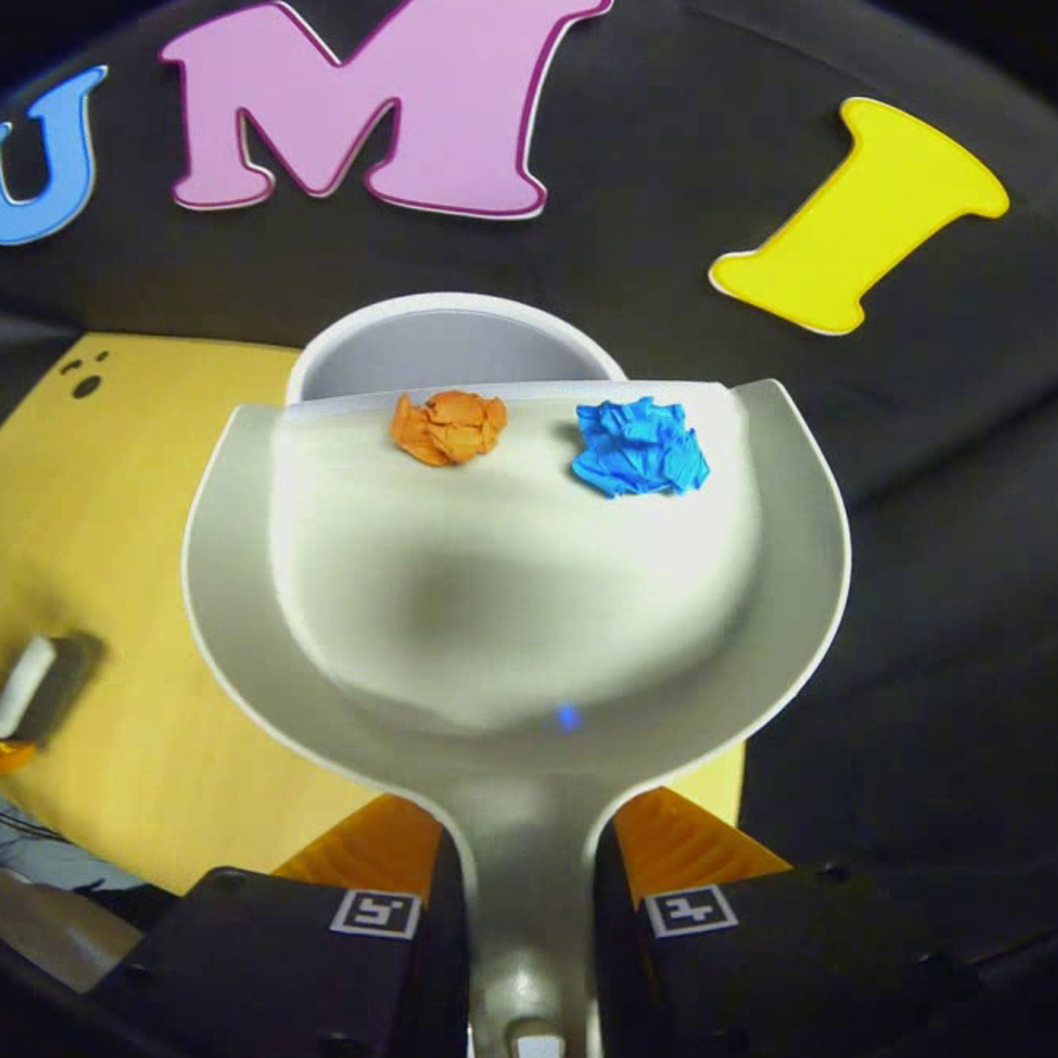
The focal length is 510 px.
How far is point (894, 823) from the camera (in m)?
0.49
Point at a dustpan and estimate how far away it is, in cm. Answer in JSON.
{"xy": [521, 579], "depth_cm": 17.0}
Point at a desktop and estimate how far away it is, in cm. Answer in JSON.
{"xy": [139, 595], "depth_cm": 40.3}
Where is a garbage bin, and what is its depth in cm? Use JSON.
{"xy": [441, 341], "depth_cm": 38.2}
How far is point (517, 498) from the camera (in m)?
0.18
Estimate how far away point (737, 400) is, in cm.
18.3
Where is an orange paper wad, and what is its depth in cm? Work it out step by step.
Position in the image: (452, 425)
Opposite edges: (388, 428), (505, 428)
Size in the image = 505 - 388 = 117 px
Actual size ≈ 4.4 cm
Depth = focal length · actual size / size in the image = 510 · 4.4 / 117 = 19.2 cm
